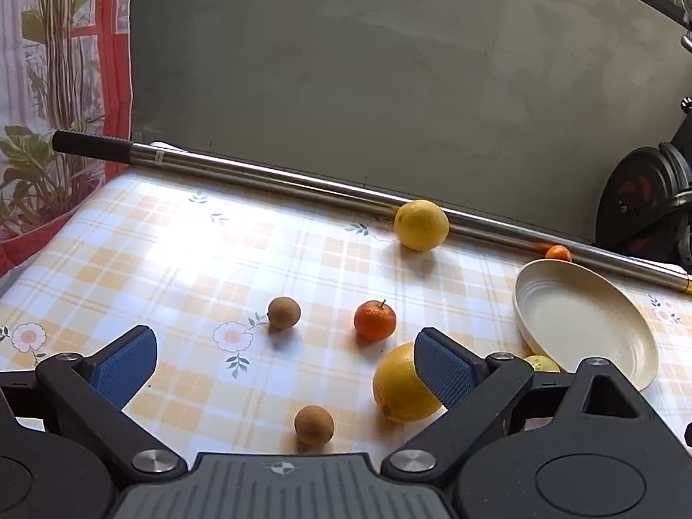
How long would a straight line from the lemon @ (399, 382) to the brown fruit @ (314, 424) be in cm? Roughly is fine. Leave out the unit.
6
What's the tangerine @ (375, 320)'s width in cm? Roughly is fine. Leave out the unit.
4
